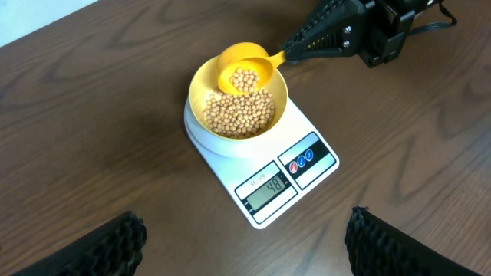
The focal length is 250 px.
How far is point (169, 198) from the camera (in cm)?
33.5
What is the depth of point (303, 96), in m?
0.40
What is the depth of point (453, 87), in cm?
42.5
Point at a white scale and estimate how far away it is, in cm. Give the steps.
Pixel: (270, 168)
Edge pixels: (214, 172), (298, 109)
Span in pixels = sqrt((298 - 214)^2 + (172 - 109)^2) = 105 px
True span: about 15.1 cm
Depth = focal length * true span / span in pixels = 250 * 15.1 / 105 = 36.0 cm
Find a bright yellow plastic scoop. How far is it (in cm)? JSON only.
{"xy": [244, 56], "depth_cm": 27.4}
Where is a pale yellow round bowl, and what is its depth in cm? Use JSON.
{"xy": [205, 79], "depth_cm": 32.0}
